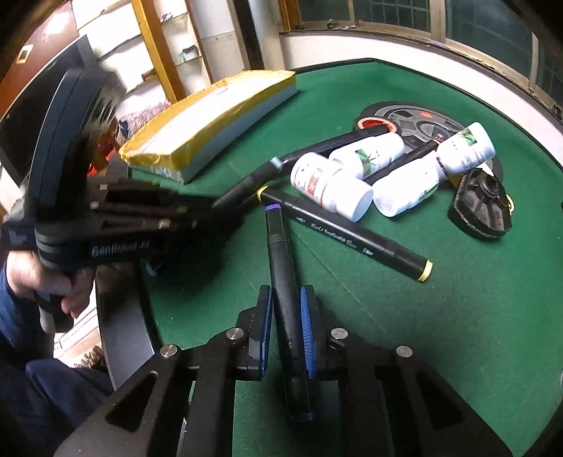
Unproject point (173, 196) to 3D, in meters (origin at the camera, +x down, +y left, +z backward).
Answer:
(-0.033, 0.086, -0.154)

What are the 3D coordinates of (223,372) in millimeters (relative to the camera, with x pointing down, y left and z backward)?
(43, 19, -58)

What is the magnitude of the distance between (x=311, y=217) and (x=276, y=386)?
114mm

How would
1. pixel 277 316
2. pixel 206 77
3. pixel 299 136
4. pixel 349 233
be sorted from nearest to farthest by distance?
1. pixel 277 316
2. pixel 349 233
3. pixel 299 136
4. pixel 206 77

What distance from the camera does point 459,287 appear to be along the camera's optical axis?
114 millimetres

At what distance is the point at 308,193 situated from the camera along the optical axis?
0.16 m

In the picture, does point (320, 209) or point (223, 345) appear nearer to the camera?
point (223, 345)

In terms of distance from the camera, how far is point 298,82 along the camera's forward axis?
1.255ft

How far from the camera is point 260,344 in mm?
75

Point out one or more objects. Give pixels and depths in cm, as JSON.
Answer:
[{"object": "purple-capped marker", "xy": [282, 280], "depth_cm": 12.0}]

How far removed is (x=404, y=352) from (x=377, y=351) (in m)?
0.01

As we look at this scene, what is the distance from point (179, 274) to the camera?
158 millimetres

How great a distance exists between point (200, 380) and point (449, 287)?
6.10 inches

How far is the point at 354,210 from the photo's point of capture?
136 mm

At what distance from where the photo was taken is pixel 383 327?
11.3 cm

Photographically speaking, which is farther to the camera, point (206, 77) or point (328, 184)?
point (206, 77)

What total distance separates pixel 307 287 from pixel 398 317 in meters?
0.06

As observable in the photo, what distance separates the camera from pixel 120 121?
1.08 metres
